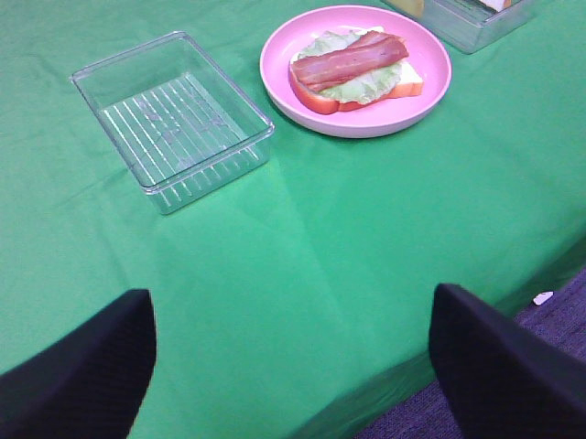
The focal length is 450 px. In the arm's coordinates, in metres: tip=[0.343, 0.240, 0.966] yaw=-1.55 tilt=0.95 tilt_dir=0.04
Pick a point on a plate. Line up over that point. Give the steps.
Plate: pixel (387, 116)
Going straight down, the gripper lands at: (291, 433)
Offset right in the image ~ 0.104 m
Offset up in the image ~ 0.307 m
Image right, in the arm's axes = (cos(yaw), sin(yaw)) = (cos(-1.55), sin(-1.55)) = (0.021, -1.000)
Image up, in the arm's axes = (-sin(yaw), cos(yaw)) = (1.000, 0.021)
Move = offset right * image right + offset up * image up = 0.104 * (0.021, -1.000) + 0.307 * (1.000, 0.021) = (0.309, -0.098) m
Target = tip + move = (0.343, 0.240) + (0.309, -0.098) = (0.652, 0.142) m
Distance to move = sqrt(0.309**2 + (-0.098)**2) = 0.324 m
Lined up already (within 0.02 m)? 0.324 >= 0.02, so no
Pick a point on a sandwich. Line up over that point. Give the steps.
Sandwich: pixel (346, 72)
Going straight down, the gripper lands at: (291, 433)
Offset right in the image ~ 0.060 m
Offset up in the image ~ 0.347 m
Image right, in the arm's axes = (cos(yaw), sin(yaw)) = (cos(-1.55), sin(-1.55)) = (0.021, -1.000)
Image up, in the arm's axes = (-sin(yaw), cos(yaw)) = (1.000, 0.021)
Move = offset right * image right + offset up * image up = 0.060 * (0.021, -1.000) + 0.347 * (1.000, 0.021) = (0.348, -0.053) m
Target = tip + move = (0.343, 0.240) + (0.348, -0.053) = (0.691, 0.187) m
Distance to move = sqrt(0.348**2 + (-0.053)**2) = 0.352 m
Lined up already (within 0.02 m)? 0.352 >= 0.02, so no
